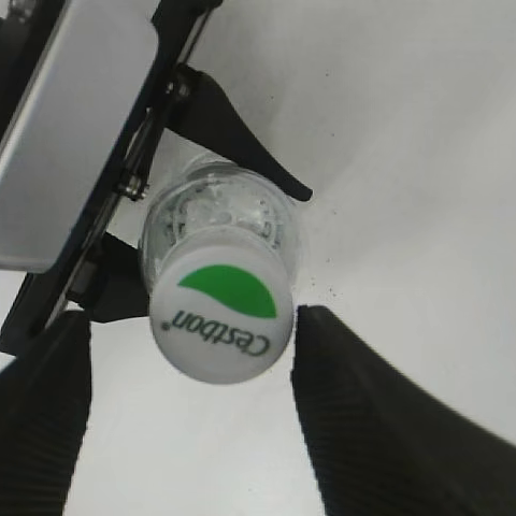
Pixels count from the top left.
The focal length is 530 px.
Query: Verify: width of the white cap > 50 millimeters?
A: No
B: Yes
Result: A
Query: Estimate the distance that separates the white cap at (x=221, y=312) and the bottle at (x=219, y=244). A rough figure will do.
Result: 14 millimeters
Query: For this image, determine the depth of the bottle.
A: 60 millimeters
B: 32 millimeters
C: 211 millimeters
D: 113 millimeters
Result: D
